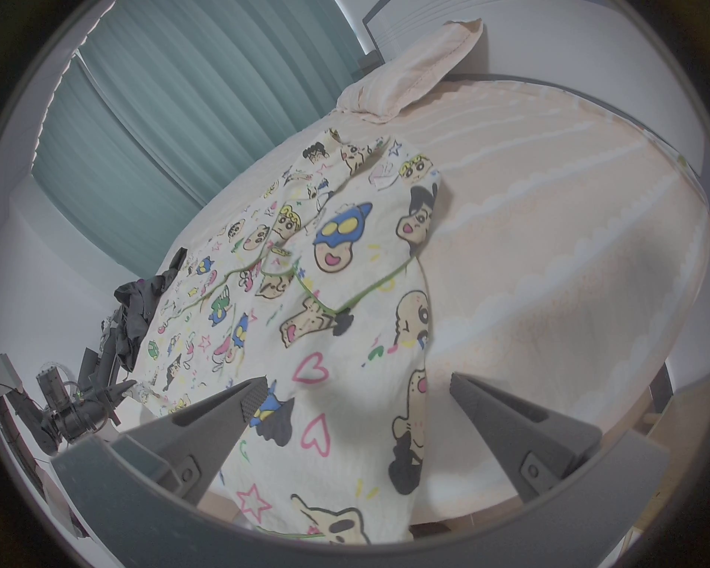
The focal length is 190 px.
What's the distance to the spot at pixel (311, 290) from the camera position in centimetres? Just the number. -> 13.6
From this vantage point, how far off is the spot at pixel (262, 207) in centimetres? Just the number. -> 33.6
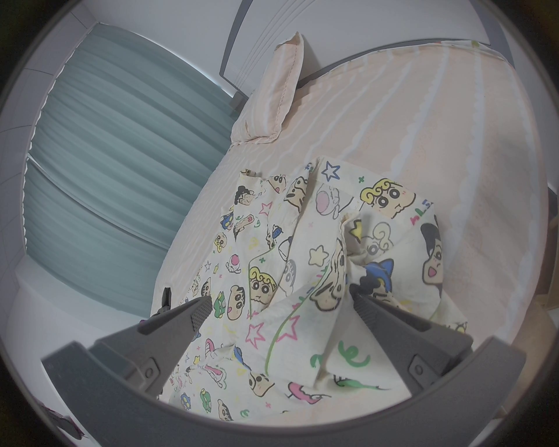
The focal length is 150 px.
What's the distance to the spot at pixel (381, 237) from the camera position in centimetres? Just the number. -> 11.3
From this vantage point, how far off is the spot at pixel (240, 327) in centimetres? Just the number. -> 17.7
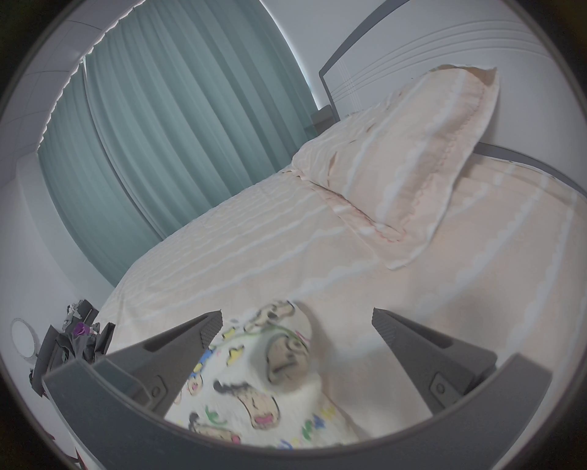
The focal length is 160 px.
What's the distance to the spot at pixel (217, 297) from the camera position in centimetres? Just the number. -> 22.2
From this vantage point, how far off is the spot at pixel (234, 109) in centimetres? Just the number. -> 92.7
